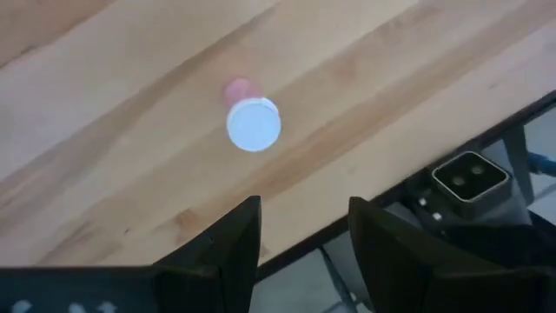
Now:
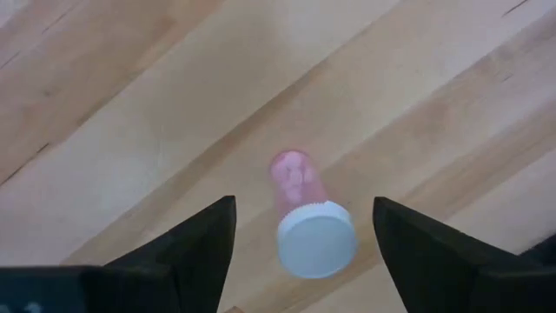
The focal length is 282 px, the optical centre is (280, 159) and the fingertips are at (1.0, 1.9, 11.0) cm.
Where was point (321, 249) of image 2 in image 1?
[258, 128]
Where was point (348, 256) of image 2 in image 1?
[276, 136]
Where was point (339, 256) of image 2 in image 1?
[270, 133]
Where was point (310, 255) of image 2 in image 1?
[250, 132]
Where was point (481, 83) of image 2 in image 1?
[382, 43]
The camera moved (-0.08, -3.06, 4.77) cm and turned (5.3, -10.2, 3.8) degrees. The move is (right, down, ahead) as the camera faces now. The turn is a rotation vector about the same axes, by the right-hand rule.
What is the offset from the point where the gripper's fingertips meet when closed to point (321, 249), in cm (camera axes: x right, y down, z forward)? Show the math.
In image 1: (258, 128)
Lens distortion: small
With the camera's turn undone = (258, 128) rotated by (-5.3, 10.2, -3.8) degrees = (307, 154)
Parallax in y = 154 - 249 = -95 px
Pixels from centre = 154 - 159 = -5 px
Depth = (focal length * move down - pixels from centre * move ahead) / parallax = (282 * (-3.06) - (-5) * 4.77) / (-95) = (-862.92 - (-23.85)) / (-95) = -839.07 / (-95) = 8.8 cm
Right of the camera = (x - centre x) * depth / focal length = (321 - 280) * 8.8 / 282 = 1.3 cm
Down from the camera = (y - centre y) * depth / focal length = (249 - 159) * 8.8 / 282 = 2.8 cm
Offset = (right, down, depth) - fingertips = (1.3, 2.8, 8.8) - (1.0, 1.9, 11.0) = (0.3, 0.9, -2.2) cm
If I closed now, would that point be between the fingertips? yes
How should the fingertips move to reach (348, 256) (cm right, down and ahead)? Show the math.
In image 1: (276, 136)
Lens distortion: small
With the camera's turn undone = (276, 136) rotated by (-5.3, 10.2, -3.8) degrees = (326, 161)
Parallax in y = 161 - 256 = -95 px
Pixels from centre = 161 - 159 = 2 px
Depth = (focal length * move down - pixels from centre * move ahead) / parallax = (282 * (-3.06) - 2 * 4.77) / (-95) = (-862.92 - 9.54) / (-95) = -872.46 / (-95) = 9.2 cm
Right of the camera = (x - centre x) * depth / focal length = (348 - 280) * 9.2 / 282 = 2.2 cm
Down from the camera = (y - centre y) * depth / focal length = (256 - 159) * 9.2 / 282 = 3.2 cm
Offset = (right, down, depth) - fingertips = (2.2, 3.2, 9.2) - (1.0, 1.9, 11.0) = (1.2, 1.3, -1.8) cm
If I closed now, would that point be between the fingertips? yes
